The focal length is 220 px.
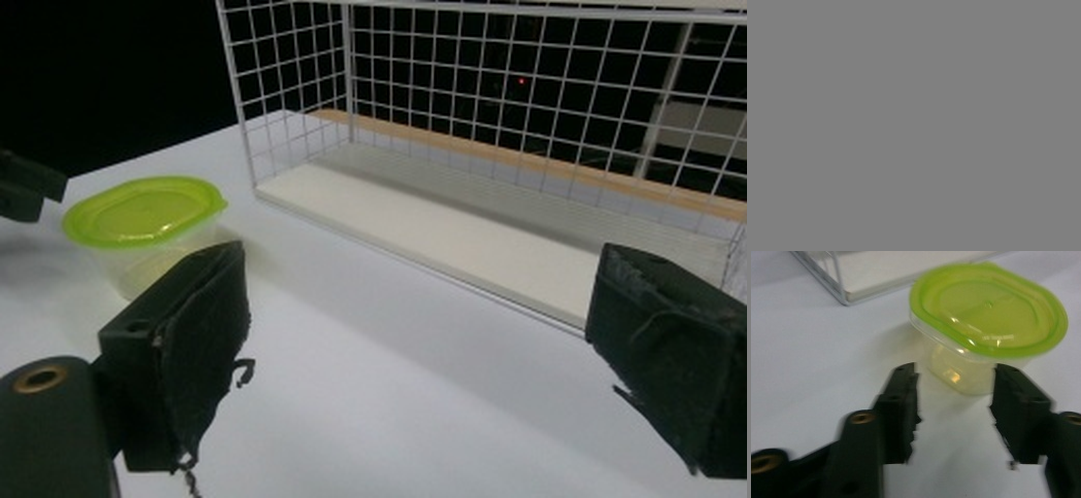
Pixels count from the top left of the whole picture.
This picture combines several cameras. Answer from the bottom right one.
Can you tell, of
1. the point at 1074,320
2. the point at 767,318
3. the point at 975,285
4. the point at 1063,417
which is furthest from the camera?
the point at 1074,320

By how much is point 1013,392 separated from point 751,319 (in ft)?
0.759

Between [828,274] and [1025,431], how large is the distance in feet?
0.801

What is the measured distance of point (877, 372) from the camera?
0.587 ft

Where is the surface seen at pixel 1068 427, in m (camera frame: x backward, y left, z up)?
(-0.062, -0.045, -0.016)

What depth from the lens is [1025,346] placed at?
0.394 ft

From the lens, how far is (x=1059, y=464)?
0.191 ft

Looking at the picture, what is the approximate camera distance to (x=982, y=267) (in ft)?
0.568

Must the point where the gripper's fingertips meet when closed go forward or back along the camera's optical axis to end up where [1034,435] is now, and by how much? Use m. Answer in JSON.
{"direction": "back", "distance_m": 0.039}

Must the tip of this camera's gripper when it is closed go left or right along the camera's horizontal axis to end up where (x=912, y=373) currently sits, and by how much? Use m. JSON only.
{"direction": "left", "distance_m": 0.021}

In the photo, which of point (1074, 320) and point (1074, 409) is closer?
point (1074, 409)

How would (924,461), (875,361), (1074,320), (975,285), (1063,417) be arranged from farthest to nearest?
(1074,320) > (875,361) > (975,285) > (924,461) > (1063,417)

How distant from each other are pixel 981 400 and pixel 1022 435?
96 mm

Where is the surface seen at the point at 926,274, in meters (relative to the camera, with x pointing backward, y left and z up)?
(-0.159, -0.008, 0.072)

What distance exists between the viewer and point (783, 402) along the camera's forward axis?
0.158 m

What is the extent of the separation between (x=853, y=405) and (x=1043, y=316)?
142mm

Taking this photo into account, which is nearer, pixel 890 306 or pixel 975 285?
pixel 975 285

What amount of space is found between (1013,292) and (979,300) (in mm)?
30

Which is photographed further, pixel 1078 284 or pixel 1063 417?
pixel 1078 284

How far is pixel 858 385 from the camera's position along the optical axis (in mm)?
170

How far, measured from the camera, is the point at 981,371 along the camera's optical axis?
0.167 meters

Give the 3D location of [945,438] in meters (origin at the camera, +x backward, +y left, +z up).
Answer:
(-0.146, -0.020, -0.043)

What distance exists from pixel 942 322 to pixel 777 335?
5.90 inches

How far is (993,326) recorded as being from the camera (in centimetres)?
13.3

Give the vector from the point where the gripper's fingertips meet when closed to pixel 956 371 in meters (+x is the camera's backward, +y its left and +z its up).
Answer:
(-0.062, -0.013, 0.009)

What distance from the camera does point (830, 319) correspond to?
0.217 meters

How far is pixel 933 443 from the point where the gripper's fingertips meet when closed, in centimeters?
5.1
